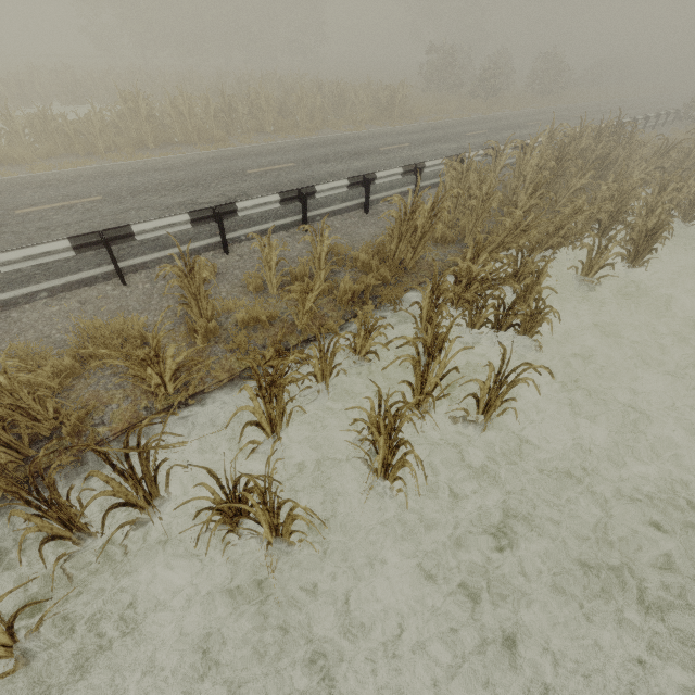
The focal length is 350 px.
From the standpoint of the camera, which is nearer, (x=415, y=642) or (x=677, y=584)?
(x=415, y=642)

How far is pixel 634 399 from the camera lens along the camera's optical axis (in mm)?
5836

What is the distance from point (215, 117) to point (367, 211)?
1109 cm

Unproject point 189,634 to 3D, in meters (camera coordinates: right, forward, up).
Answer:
(-1.52, 3.34, -2.76)

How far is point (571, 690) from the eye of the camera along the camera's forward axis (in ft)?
10.3

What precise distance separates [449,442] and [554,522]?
60.3 inches

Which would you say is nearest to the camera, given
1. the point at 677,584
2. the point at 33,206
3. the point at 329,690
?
the point at 329,690

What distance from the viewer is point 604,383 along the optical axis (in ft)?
19.9

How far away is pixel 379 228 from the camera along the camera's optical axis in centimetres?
874

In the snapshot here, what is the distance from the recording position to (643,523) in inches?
169

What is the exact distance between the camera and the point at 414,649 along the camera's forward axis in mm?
3320

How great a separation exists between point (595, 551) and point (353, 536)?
2.82 metres

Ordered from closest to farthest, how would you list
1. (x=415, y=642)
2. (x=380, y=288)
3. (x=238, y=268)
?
(x=415, y=642) → (x=380, y=288) → (x=238, y=268)

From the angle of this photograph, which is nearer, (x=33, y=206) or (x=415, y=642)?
(x=415, y=642)

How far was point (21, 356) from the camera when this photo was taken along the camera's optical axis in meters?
4.55

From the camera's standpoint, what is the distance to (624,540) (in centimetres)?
414

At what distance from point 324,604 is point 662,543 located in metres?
4.04

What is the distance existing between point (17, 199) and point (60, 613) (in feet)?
31.6

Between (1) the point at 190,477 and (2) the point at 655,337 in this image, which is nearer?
(1) the point at 190,477

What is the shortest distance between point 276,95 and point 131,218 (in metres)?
20.6
